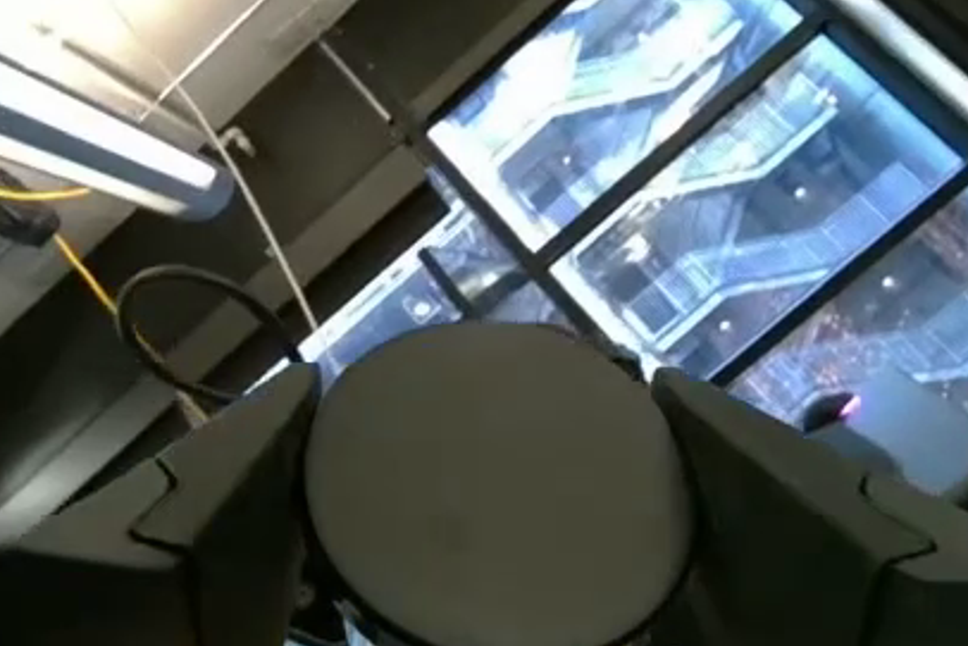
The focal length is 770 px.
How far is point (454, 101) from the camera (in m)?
3.195
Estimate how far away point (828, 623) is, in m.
0.066
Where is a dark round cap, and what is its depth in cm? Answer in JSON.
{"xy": [494, 485], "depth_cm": 8.8}
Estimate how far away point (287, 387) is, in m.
0.097
